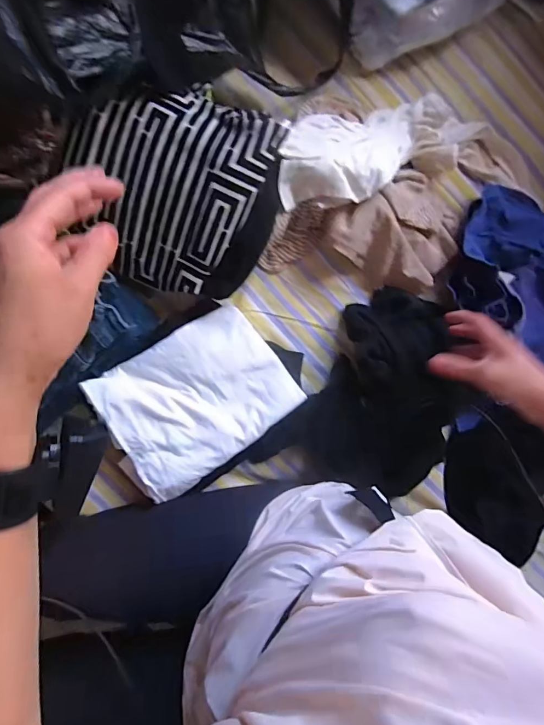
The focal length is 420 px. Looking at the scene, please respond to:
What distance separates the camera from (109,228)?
0.281m

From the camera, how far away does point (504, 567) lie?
1.278 ft

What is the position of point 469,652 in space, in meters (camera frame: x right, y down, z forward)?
(0.110, 0.161, 0.242)

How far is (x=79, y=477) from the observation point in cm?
29.4

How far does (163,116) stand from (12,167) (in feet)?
0.571

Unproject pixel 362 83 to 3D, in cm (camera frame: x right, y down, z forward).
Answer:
(12.9, -39.8, 58.7)

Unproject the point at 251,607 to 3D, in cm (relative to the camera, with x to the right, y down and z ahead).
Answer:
(-2.0, 23.9, 42.0)

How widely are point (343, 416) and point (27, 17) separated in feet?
1.735

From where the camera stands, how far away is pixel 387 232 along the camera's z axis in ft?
1.851

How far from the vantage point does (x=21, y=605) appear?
26.8cm

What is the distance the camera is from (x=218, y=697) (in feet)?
1.290

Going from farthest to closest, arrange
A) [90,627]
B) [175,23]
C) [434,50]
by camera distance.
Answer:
[434,50], [90,627], [175,23]

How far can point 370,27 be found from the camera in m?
0.538

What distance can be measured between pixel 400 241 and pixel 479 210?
12.8 cm

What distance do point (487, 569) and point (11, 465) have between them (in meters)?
0.390

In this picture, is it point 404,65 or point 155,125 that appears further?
point 404,65

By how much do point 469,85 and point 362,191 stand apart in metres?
0.272

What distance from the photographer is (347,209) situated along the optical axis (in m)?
0.541

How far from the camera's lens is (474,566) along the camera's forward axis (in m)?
0.385

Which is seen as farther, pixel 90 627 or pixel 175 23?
pixel 90 627

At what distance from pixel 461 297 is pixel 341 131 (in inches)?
10.85

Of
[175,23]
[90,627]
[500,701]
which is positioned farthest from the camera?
[90,627]

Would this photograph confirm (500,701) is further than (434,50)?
No
